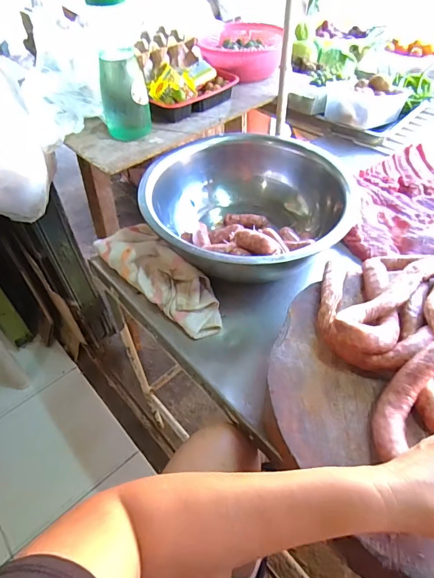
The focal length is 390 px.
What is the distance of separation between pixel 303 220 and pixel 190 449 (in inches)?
17.84

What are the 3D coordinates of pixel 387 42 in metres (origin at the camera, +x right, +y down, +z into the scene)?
(0.560, -0.812, 1.284)

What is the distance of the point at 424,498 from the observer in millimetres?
281

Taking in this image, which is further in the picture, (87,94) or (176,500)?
(87,94)

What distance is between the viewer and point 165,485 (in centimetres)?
32.1

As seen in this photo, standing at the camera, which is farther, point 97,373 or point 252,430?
point 97,373

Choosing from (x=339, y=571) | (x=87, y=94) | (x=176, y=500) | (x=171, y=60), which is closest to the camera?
(x=176, y=500)

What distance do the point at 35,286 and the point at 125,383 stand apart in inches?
17.24

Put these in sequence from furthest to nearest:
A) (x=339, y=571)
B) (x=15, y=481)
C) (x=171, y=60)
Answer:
(x=15, y=481)
(x=339, y=571)
(x=171, y=60)

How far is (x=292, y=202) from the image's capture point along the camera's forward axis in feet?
2.43

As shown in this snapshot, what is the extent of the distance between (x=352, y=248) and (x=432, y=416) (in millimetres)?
396

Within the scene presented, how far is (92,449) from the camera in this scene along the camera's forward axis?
120.0cm

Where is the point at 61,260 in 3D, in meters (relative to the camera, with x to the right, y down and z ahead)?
(-0.453, -0.085, 1.140)

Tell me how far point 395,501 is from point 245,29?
3.609 ft

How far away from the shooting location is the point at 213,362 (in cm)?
59.8

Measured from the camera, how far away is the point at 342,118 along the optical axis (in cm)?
102.0

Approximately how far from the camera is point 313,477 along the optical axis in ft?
1.00

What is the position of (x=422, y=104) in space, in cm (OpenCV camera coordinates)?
(57.5, -51.8, 109.2)

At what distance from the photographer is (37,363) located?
1299 millimetres

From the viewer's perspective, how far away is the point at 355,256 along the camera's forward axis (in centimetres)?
74.4

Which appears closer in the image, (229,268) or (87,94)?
(229,268)

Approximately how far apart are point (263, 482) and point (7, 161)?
694 millimetres

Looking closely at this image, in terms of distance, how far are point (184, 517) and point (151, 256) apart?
17.87 inches
